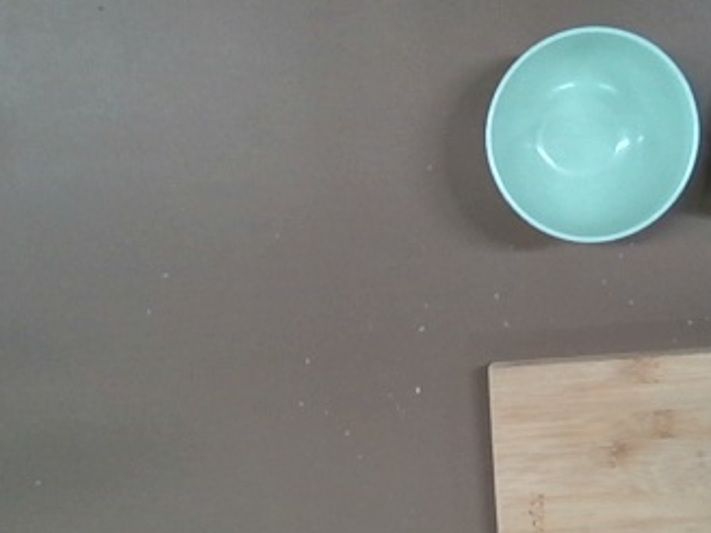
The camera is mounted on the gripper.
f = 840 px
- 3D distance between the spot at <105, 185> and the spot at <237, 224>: 88 millimeters.
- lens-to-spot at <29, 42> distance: 549 millimeters.
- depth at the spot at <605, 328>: 531 millimeters.
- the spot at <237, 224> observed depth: 550 millimeters.
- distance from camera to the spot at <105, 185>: 557 millimeters.
